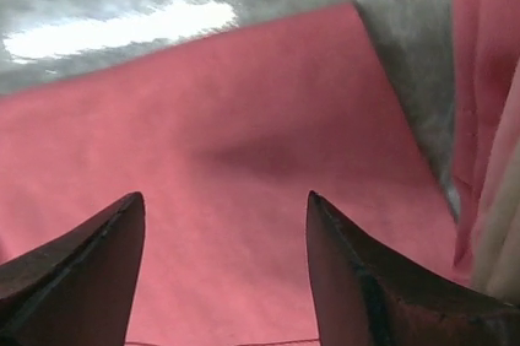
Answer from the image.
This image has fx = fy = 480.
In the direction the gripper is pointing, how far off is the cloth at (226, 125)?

Around 1.2 inches forward.

